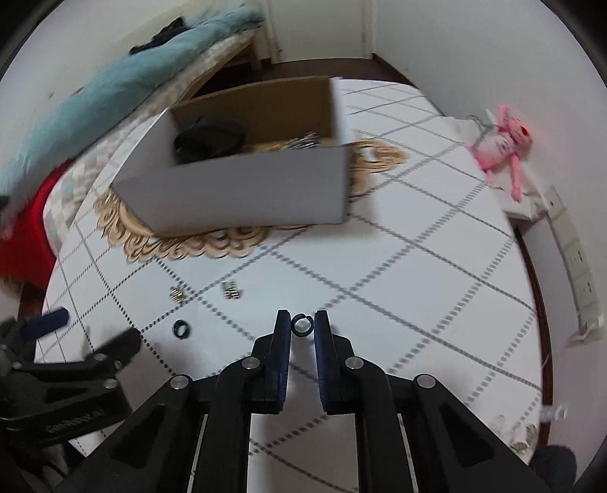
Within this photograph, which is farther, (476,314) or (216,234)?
(216,234)

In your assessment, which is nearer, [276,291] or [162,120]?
[276,291]

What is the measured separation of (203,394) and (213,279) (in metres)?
0.112

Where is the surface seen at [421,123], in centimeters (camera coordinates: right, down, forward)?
(15.2, -17.1, 23.3)

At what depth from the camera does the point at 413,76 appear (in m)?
1.021

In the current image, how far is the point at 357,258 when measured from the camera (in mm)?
159

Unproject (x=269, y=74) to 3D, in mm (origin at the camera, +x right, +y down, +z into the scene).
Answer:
(-265, -1503, 1467)

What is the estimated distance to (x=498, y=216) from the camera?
16.1 cm

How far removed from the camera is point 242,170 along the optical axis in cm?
12.7

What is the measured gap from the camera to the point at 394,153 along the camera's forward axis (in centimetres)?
20.7

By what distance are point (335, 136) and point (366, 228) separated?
0.100 m

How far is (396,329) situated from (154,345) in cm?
17.2

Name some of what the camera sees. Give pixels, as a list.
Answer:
- black ring [302, 325]
- pink plush toy [501, 142]

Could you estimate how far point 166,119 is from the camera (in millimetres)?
185

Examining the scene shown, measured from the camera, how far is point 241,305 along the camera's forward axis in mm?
152

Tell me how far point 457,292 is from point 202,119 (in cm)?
27.1

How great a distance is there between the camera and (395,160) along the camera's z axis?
0.202 meters

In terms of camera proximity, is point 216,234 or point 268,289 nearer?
point 268,289
